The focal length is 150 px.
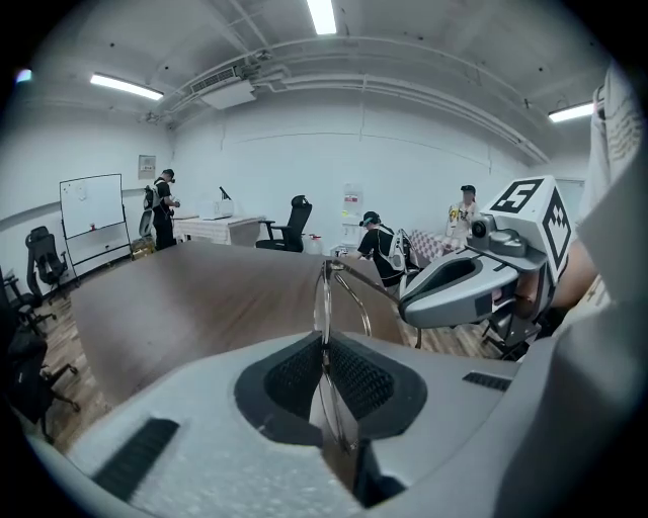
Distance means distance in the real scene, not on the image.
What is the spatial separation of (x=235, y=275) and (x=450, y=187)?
119.18 inches

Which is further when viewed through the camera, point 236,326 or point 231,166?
point 231,166

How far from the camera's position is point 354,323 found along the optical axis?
0.349m

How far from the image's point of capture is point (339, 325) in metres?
0.341

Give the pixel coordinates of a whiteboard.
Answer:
(91,207)

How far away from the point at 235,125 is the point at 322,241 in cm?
280.0

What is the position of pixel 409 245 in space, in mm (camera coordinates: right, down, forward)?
(845, -109, 1388)

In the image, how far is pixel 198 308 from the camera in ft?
1.074

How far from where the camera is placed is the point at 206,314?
1.029 ft

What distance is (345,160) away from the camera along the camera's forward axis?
2112 mm

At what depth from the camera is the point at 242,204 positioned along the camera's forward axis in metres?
2.544

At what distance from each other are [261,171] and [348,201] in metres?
1.589

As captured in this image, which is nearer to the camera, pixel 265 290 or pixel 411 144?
pixel 265 290

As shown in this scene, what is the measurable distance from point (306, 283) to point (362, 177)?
7.186ft

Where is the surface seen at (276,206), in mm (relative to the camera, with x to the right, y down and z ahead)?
(-787, -841, 2465)

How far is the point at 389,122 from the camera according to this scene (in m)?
1.841

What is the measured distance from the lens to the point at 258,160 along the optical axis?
2.291 meters

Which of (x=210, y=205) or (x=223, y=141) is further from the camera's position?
(x=223, y=141)
